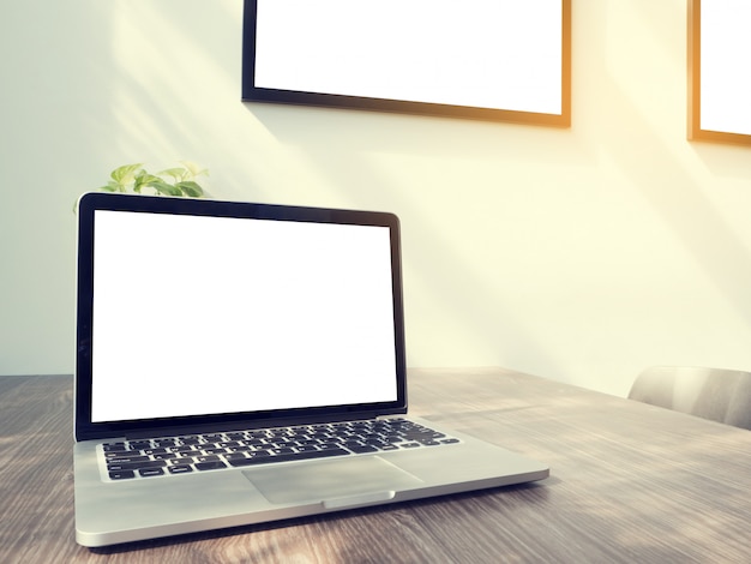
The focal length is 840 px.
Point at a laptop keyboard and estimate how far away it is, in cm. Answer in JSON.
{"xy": [263, 447], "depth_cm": 62.6}
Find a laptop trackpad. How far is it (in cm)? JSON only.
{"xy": [331, 480], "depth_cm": 55.6}
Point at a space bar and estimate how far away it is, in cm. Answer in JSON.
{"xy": [289, 457], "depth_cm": 59.8}
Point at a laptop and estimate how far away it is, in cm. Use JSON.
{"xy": [247, 372], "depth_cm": 70.6}
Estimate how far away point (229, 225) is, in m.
0.728
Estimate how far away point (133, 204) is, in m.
0.687
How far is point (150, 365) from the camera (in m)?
0.670
